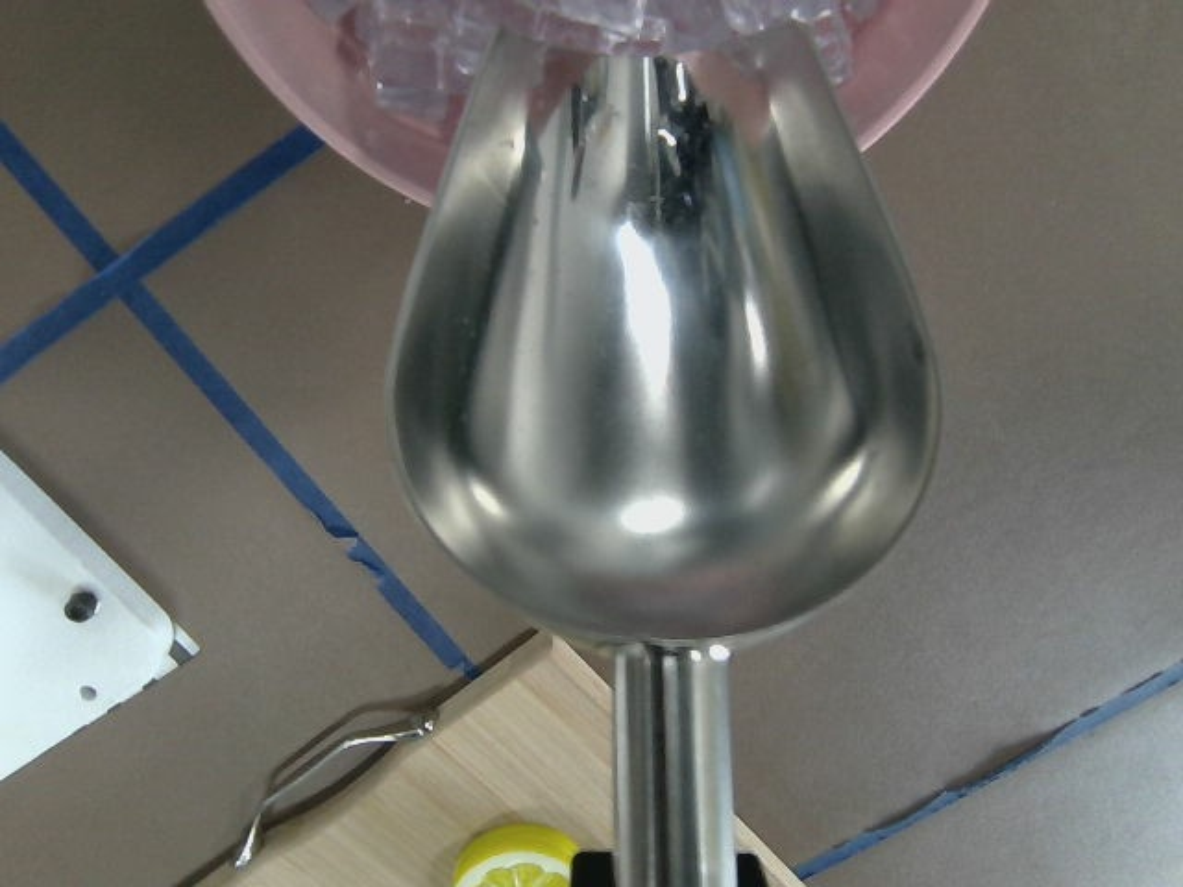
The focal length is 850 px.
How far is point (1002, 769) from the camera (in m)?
0.402
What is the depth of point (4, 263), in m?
0.296
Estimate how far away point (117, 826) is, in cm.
38.0
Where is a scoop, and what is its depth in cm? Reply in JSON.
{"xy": [662, 388], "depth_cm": 11.5}
